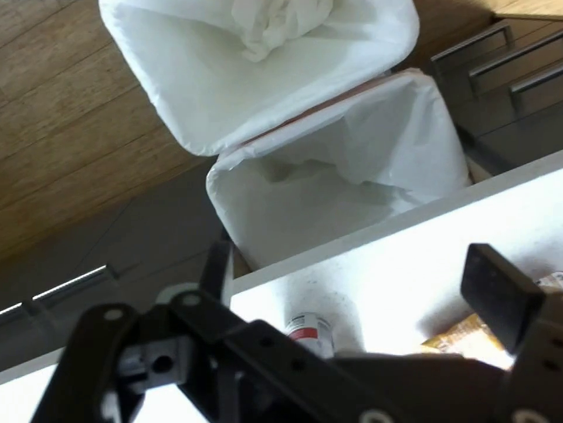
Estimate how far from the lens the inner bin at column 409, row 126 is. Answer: 64.7 centimetres, roughly.
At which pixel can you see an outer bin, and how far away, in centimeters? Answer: column 203, row 77, 77.7 centimetres
